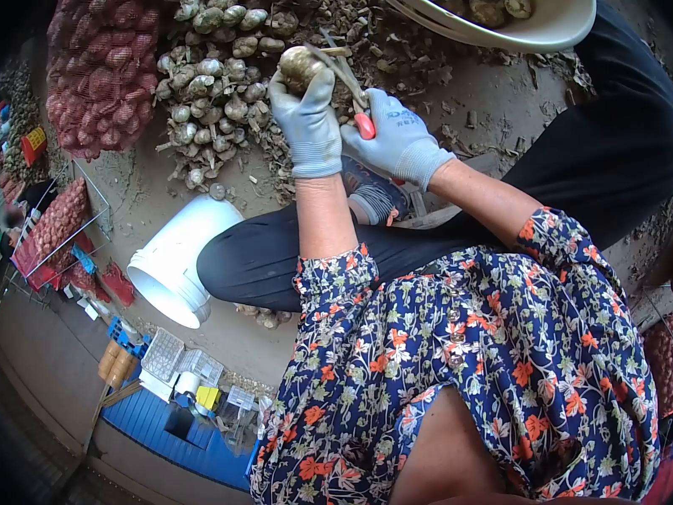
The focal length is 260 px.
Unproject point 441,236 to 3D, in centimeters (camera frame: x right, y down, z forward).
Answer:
(15.3, -2.4, 35.9)

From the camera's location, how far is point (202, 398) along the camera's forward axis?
458.8 centimetres

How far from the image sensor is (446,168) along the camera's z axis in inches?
9.93

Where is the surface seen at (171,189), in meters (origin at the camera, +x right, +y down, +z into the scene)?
(-0.646, -0.251, 0.844)

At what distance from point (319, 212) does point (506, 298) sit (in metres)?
0.223

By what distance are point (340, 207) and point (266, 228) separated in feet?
0.503

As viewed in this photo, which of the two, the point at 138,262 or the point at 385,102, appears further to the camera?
the point at 138,262

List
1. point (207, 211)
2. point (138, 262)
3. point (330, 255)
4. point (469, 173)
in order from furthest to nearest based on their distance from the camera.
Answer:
point (207, 211) > point (138, 262) > point (330, 255) > point (469, 173)

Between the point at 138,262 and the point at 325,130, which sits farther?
the point at 138,262

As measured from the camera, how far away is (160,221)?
102.3 centimetres

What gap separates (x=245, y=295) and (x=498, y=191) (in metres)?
0.392

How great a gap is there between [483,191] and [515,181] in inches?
3.13

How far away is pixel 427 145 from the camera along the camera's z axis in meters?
0.262

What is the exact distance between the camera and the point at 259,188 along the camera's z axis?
2.461 feet

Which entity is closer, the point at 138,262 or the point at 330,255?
the point at 330,255

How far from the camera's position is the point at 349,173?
0.573 m

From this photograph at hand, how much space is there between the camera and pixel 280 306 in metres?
0.416

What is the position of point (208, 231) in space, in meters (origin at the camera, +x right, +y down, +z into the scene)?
(-0.372, -0.063, 0.688)

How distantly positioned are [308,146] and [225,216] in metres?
0.572

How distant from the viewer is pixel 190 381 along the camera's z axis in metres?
2.454

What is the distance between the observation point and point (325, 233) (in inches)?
12.36

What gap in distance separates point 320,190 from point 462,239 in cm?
20.6

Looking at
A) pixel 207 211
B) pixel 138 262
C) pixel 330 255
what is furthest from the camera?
pixel 207 211
